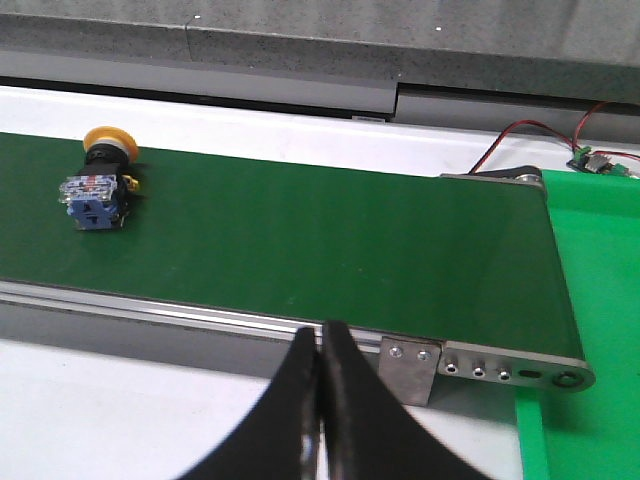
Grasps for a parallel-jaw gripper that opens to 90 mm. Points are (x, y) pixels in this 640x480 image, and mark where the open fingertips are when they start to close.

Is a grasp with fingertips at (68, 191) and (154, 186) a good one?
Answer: Yes

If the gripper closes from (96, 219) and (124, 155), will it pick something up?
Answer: No

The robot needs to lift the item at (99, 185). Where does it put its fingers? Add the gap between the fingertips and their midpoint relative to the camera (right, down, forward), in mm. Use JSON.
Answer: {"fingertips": [[76, 168], [141, 165]], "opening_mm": 50, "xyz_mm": [-167, -48, 382]}

